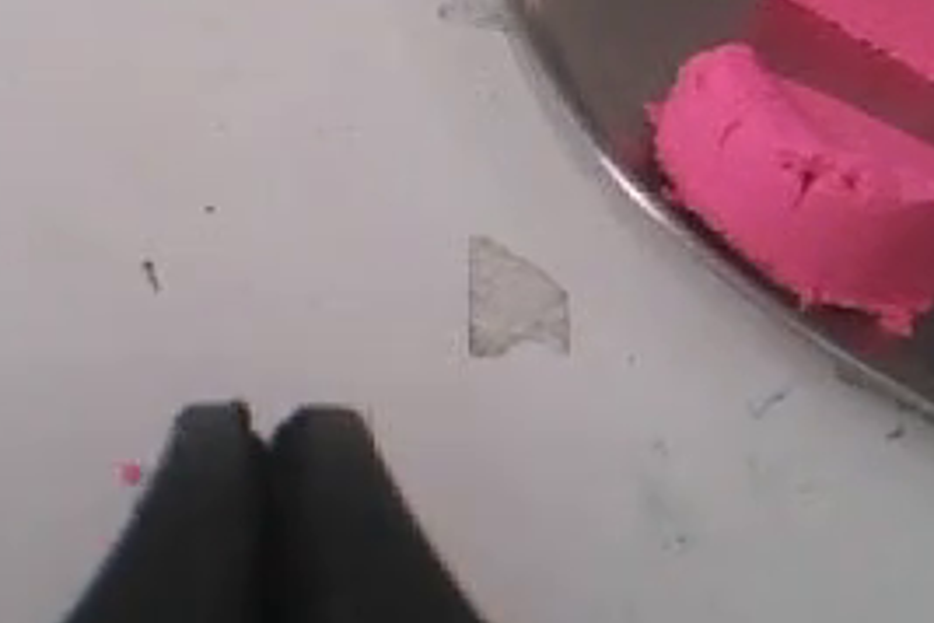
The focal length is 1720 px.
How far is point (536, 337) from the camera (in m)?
0.34
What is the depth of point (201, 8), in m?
0.38
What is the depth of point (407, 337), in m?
0.33
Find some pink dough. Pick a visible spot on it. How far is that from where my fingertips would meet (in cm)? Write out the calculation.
Where the fingertips would meet: pixel (270, 531), depth ≈ 12.0 cm
Pink dough: pixel (837, 204), depth ≈ 34.3 cm
Ahead = object depth - fingertip depth = 34.3 - 12.0 = 22.3 cm
Right of the fingertips ≈ 11.6 cm
Down from the fingertips ≈ -0.6 cm
Total distance = √(ahead² + right² + down²) = √(22.3² + 11.6² + (-0.6)²) = 25.1 cm
